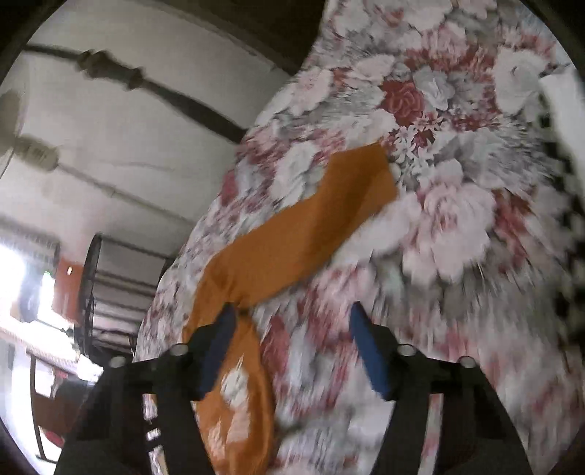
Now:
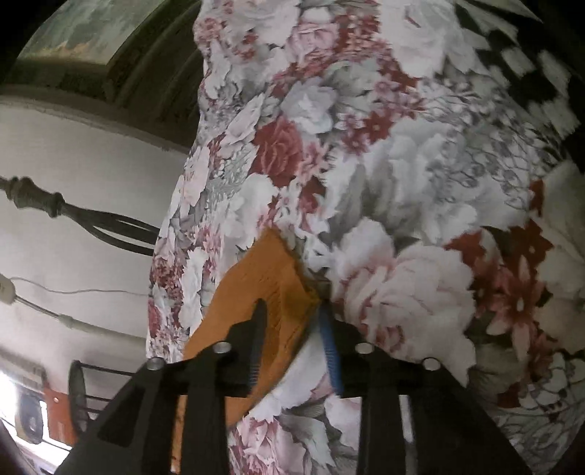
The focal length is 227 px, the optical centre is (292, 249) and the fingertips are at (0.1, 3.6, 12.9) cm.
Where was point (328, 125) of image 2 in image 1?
[445, 107]
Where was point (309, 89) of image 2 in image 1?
[437, 78]
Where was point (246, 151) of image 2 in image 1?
[373, 91]
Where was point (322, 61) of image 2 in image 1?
[449, 64]
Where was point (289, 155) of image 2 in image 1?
[411, 110]
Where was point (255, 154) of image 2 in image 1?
[382, 96]
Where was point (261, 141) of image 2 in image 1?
[388, 90]
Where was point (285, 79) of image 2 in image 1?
[417, 57]
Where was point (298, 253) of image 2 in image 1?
[404, 164]
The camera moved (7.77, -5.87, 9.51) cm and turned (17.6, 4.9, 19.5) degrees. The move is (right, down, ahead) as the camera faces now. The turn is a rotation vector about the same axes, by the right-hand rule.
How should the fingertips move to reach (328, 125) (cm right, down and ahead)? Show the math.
Match in image 1: (445, 107)
Lens distortion: too large to triangulate
Depth ≈ 14.7 cm
Right of the camera ≈ 2.6 cm
Down from the camera ≈ -9.1 cm
Offset = (right, down, depth) − fingertips = (2.6, -9.1, 14.7) − (0.1, 3.6, 12.9) = (2.5, -12.7, 1.8) cm
If I closed now, would that point be between the fingertips? no
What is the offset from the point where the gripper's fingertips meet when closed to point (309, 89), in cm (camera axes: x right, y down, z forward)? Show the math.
Match in image 1: (437, 78)
Lens distortion: too large to triangulate
Depth ≈ 16.4 cm
Right of the camera ≈ 1.4 cm
Down from the camera ≈ -14.2 cm
Offset = (right, down, depth) − fingertips = (1.4, -14.2, 16.4) − (0.1, 3.6, 12.9) = (1.3, -17.8, 3.5) cm
If I closed now, would that point be between the fingertips? no
